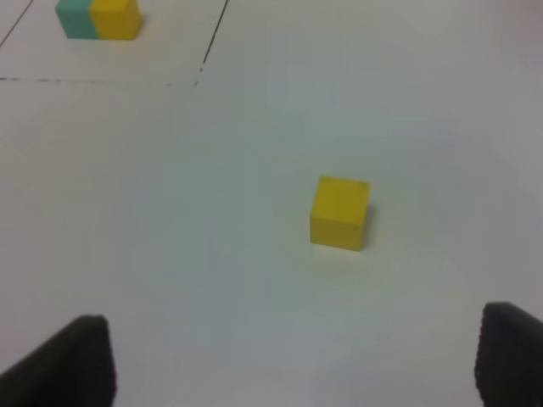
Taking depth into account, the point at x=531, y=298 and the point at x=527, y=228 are 6.4 centimetres apart.
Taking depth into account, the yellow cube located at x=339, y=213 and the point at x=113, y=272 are 18.2 centimetres apart.
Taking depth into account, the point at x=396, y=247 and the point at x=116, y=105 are 31.3 centimetres apart.
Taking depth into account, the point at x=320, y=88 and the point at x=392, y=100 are 7.3 centimetres apart.
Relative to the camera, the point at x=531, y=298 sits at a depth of 37.6 centimetres.
